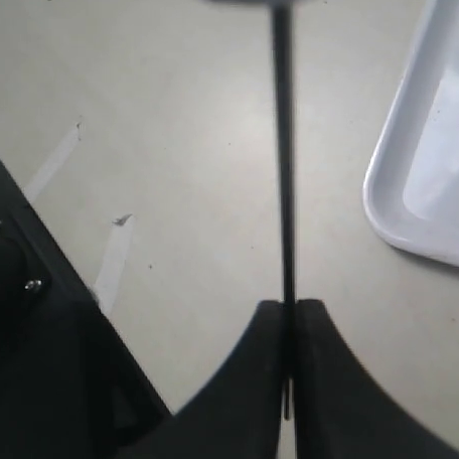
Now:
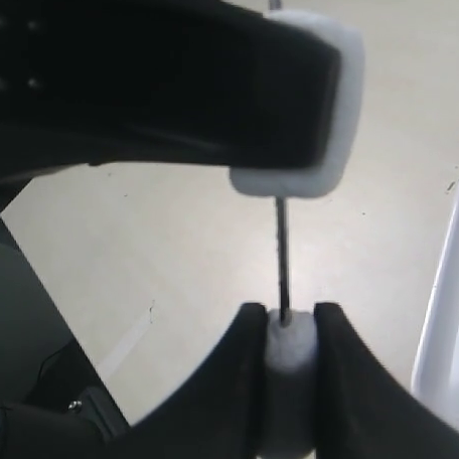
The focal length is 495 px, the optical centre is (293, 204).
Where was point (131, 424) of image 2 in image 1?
[61, 244]
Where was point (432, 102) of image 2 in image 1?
out of view
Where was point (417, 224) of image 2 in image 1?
out of view
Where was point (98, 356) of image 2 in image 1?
[24, 178]
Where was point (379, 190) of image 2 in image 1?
out of view
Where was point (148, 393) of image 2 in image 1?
[78, 212]
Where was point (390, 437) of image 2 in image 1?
on the gripper
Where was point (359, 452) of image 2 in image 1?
on the gripper
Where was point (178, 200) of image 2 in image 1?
out of view
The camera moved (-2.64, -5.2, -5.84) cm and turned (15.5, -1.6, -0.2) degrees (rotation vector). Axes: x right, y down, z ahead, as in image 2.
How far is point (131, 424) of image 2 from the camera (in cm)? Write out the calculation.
In image 1: (61, 244)
Lens distortion: small
Without the rotation = (61, 244) rotated by (-15.5, 1.6, 0.2) degrees = (64, 383)
Shift in x = 64 − 131 = -67 px
Pixels from centre = 64 − 293 = -229 px
Depth = (focal length × move right − pixels from centre × move ahead) ÷ shift = (495 × (-2.64) − (-229) × (-5.84)) ÷ (-67) = (-1306.8 − 1337.36) ÷ (-67) = -2644.16 ÷ (-67) = 39.5 cm
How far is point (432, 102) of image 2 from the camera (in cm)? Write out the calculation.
In image 1: out of view, so can't triangulate
Depth by eye ≈ 42.9 cm
